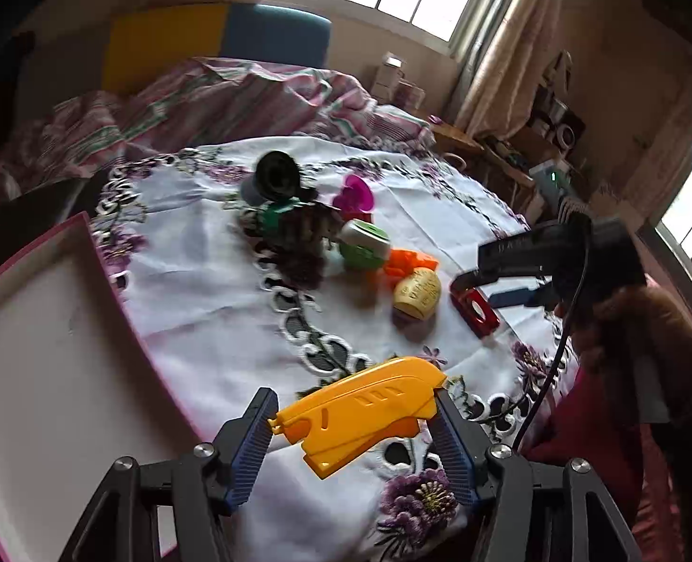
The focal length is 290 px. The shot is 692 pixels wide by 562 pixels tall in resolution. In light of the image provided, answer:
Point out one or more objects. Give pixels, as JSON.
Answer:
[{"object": "pink-rimmed white cardboard tray", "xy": [44, 344]}]

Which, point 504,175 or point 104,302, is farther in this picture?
point 504,175

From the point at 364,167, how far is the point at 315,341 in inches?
14.50

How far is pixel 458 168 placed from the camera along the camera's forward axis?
3.465ft

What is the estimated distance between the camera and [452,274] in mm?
345

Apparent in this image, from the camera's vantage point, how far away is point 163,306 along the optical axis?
20.1cm

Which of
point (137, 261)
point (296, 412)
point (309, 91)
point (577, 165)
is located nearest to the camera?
point (296, 412)

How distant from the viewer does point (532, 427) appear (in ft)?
0.711

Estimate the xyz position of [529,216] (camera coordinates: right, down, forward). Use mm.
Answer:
(1402, -537, 1894)

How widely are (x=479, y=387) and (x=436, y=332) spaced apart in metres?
0.066

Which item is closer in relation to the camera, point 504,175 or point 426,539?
point 426,539

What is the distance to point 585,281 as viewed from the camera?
14.9 centimetres

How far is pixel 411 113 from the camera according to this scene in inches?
50.08

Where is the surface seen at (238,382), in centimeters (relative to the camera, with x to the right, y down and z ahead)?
(-7.3, 6.7, 17.9)

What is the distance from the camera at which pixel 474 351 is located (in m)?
0.261

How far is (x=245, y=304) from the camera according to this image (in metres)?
0.228

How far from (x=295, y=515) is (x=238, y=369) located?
0.345 feet

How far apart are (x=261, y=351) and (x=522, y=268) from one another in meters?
0.210
